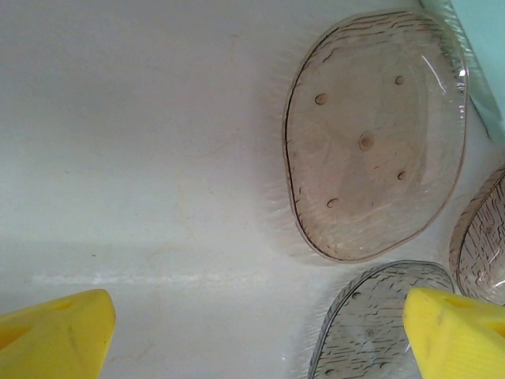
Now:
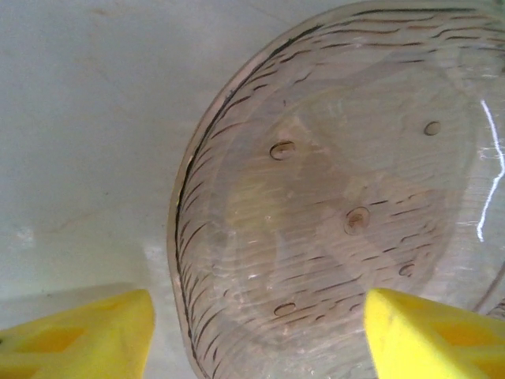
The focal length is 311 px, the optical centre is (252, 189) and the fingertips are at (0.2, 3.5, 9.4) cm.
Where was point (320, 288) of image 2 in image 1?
[352, 188]
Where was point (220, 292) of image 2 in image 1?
[297, 189]
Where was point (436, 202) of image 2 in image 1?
[411, 127]
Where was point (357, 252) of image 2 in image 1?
[370, 162]
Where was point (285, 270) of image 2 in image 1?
[330, 176]
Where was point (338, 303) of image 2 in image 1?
[363, 199]
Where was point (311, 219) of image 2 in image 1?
[340, 141]
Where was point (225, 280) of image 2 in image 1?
[298, 182]
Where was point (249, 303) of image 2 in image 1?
[312, 198]
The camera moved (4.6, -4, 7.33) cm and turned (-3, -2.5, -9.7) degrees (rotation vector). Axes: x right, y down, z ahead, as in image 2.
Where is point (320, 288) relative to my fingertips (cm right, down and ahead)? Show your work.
Match in image 1: (352, 188)
Lens distortion: small
Without the rotation = (352, 188) rotated by (3, 2.5, 9.7) degrees = (367, 190)
Parallax in y = 190 - 288 = -98 px
Pixels from centre = 190 - 189 = 1 px
Depth = (focal length * move down - pixels from centre * move ahead) / parallax = (311 * (-4) - 1 * 7.33) / (-98) = (-1244 - 7.33) / (-98) = -1251.33 / (-98) = 12.8 cm
Right of the camera = (x - centre x) * depth / focal length = (320 - 252) * 12.8 / 311 = 2.8 cm
Down from the camera = (y - centre y) * depth / focal length = (288 - 189) * 12.8 / 311 = 4.1 cm
From the fingertips = (right, down, depth) - fingertips = (2.8, 4.1, 12.8) - (0.2, 3.5, 9.4) = (2.6, 0.6, 3.4) cm
Between the fingers? no
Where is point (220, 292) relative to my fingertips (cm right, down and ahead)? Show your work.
Match in image 1: (297, 189)
Lens distortion: small
Without the rotation = (297, 189) rotated by (3, 2.5, 9.7) degrees = (312, 182)
Parallax in y = 182 - 292 = -110 px
Pixels from centre = 182 - 189 = -7 px
Depth = (focal length * move down - pixels from centre * move ahead) / parallax = (311 * (-4) - (-7) * 7.33) / (-110) = (-1244 - (-51.31)) / (-110) = -1192.69 / (-110) = 10.8 cm
Right of the camera = (x - centre x) * depth / focal length = (220 - 252) * 10.8 / 311 = -1.1 cm
Down from the camera = (y - centre y) * depth / focal length = (292 - 189) * 10.8 / 311 = 3.6 cm
From the fingertips = (right, down, depth) - fingertips = (-1.1, 3.6, 10.8) - (0.2, 3.5, 9.4) = (-1.3, 0.1, 1.4) cm
Between the fingers? maybe
